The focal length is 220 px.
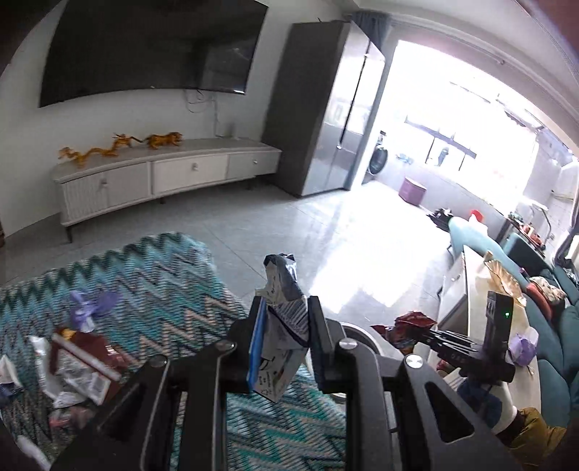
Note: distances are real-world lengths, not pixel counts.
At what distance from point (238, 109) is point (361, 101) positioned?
1202mm

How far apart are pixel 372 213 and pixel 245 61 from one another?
6.270 ft

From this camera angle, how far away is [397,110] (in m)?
2.907

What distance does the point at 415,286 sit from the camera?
1.355 metres

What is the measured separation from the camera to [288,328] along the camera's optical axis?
0.356ft

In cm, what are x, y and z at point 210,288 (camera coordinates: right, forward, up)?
(-13.3, 36.6, -7.6)

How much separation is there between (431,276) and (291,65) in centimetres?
219.2

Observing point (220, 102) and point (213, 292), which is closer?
point (213, 292)

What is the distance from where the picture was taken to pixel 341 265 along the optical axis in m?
1.350

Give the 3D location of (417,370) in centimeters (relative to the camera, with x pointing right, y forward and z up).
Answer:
(4.5, 5.7, -4.3)

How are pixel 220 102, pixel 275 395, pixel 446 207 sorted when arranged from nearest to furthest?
pixel 275 395, pixel 220 102, pixel 446 207

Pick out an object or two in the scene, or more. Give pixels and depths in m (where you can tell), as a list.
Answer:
- purple bag (92,308)
- large TV (144,47)
- zigzag-cloth table (163,275): 0.360 m
- dark tall cabinet (325,120): 1.597 m
- white TV cabinet (163,174): 1.181 m
- dark red packet (83,355)

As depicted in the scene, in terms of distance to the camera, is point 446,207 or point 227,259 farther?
point 446,207

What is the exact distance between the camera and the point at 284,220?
161.1 centimetres

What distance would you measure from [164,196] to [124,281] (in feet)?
4.356

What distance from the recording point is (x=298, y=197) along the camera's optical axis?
6.612 ft

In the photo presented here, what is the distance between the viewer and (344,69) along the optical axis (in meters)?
1.355

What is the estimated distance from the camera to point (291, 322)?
0.110m
